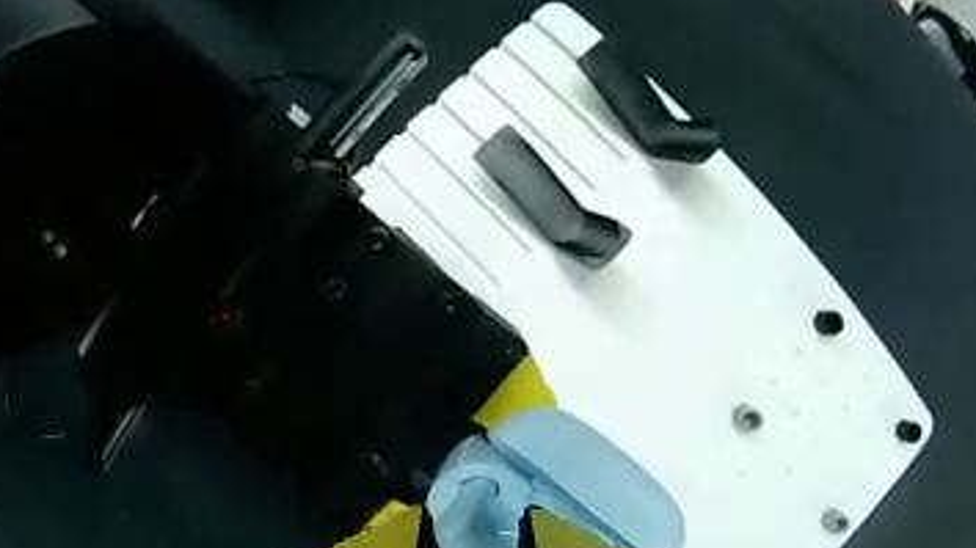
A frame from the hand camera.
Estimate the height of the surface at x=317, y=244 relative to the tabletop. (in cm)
13.8
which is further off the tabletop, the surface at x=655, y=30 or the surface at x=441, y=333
surface at x=441, y=333
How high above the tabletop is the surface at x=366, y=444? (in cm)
13.2
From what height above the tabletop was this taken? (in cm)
25.6
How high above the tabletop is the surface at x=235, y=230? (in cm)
14.1
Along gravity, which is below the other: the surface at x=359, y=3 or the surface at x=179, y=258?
surface at x=359, y=3
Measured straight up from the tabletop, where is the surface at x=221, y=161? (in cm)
14.5
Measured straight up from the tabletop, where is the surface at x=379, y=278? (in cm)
13.6
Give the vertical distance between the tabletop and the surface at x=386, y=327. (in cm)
13.5
